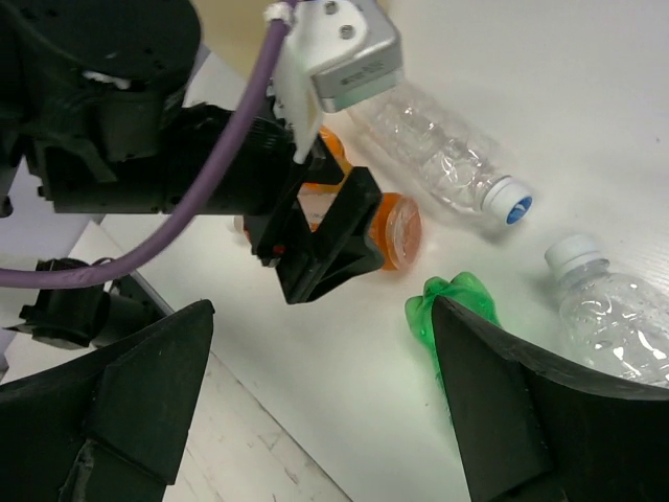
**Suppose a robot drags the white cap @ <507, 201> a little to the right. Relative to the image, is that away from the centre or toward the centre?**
away from the centre

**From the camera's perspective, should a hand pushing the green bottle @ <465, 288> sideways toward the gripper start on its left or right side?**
right

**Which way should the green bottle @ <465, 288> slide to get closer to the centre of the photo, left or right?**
left

